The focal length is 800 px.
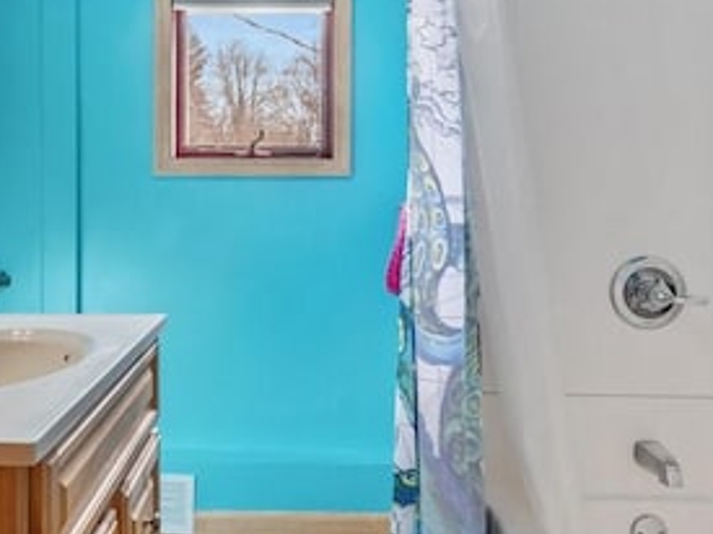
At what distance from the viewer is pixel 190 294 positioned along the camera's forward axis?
9.05 ft

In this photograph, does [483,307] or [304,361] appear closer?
[483,307]

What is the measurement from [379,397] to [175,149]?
1.12 m

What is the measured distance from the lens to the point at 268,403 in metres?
2.82

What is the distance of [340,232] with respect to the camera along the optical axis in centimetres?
278

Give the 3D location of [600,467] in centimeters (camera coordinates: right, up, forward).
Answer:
(58, -48, 205)

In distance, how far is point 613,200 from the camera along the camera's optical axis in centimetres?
202

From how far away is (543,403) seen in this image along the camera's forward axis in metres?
1.89

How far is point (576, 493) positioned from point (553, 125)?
2.81 ft

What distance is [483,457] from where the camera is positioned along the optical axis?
1999 millimetres

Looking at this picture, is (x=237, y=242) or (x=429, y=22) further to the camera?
(x=237, y=242)

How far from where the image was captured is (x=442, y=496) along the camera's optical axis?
6.00 feet

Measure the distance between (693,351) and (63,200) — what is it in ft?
6.47

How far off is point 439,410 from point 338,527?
1.15 m

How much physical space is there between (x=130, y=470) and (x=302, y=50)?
1736mm

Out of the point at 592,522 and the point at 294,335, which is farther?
the point at 294,335

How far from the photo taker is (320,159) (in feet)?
9.01

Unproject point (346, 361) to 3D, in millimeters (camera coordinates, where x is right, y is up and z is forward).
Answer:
(-47, -323, 2829)

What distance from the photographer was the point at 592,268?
203cm

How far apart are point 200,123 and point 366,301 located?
33.4 inches

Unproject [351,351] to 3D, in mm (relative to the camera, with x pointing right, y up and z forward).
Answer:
(-28, -287, 2828)
